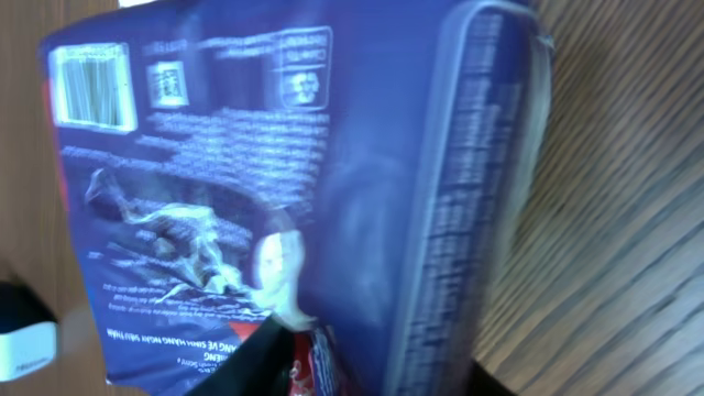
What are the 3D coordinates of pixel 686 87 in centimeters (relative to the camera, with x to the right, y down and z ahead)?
(11.1, -3.6, 11.6)

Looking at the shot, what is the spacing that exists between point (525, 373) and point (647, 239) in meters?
0.082

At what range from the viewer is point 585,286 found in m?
0.146

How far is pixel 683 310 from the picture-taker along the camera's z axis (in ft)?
0.434

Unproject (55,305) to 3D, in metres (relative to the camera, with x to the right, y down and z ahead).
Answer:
(-0.362, 0.135, 0.436)

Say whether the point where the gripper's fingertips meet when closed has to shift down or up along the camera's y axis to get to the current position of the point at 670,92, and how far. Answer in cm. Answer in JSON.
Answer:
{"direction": "up", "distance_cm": 6.9}

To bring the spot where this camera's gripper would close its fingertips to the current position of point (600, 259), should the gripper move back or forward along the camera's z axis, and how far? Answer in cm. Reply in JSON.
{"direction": "forward", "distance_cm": 4.6}

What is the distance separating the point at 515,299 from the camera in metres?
0.161

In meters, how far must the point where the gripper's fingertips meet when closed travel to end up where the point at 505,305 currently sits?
0.101

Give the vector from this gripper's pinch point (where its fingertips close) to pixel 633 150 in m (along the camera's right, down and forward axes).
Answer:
(0.102, -0.051, 0.032)

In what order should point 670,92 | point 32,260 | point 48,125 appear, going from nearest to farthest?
1. point 670,92
2. point 48,125
3. point 32,260

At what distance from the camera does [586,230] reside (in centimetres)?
14.0

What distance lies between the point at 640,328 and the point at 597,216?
0.049m

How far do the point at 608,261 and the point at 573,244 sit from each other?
0.014 meters

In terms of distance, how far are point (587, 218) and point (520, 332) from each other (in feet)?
0.202

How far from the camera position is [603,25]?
122 millimetres

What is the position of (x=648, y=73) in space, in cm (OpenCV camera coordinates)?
(10.2, -4.2, 12.0)

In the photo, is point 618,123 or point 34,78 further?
point 34,78

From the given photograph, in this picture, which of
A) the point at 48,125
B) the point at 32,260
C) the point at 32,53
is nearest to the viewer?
the point at 32,53

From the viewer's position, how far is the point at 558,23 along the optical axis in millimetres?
128

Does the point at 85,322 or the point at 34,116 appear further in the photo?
the point at 85,322

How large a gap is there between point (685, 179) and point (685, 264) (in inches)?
1.24

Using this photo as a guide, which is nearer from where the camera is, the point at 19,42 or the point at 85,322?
the point at 19,42

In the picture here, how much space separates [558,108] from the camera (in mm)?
134

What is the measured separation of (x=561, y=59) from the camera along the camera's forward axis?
0.130m

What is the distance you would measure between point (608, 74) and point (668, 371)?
4.66 inches

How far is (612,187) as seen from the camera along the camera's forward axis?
0.133 m
